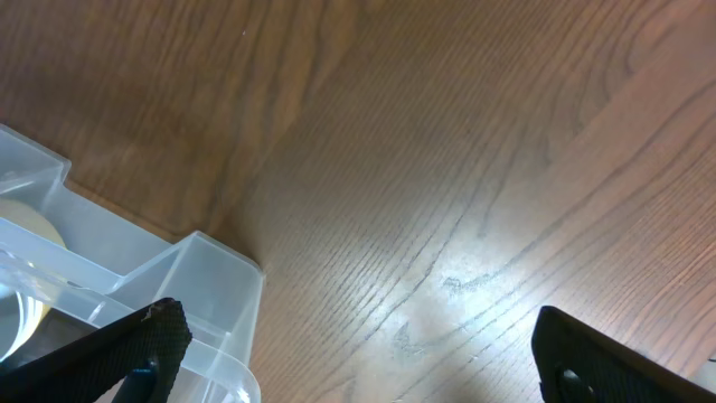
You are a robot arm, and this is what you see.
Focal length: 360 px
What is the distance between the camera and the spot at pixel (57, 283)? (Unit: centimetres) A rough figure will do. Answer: Approximately 16 cm
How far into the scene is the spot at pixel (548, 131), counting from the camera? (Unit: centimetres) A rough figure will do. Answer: Approximately 28 cm
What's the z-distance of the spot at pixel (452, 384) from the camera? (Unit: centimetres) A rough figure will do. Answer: Approximately 35 cm
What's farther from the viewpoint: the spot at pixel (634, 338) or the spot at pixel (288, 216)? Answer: The spot at pixel (634, 338)
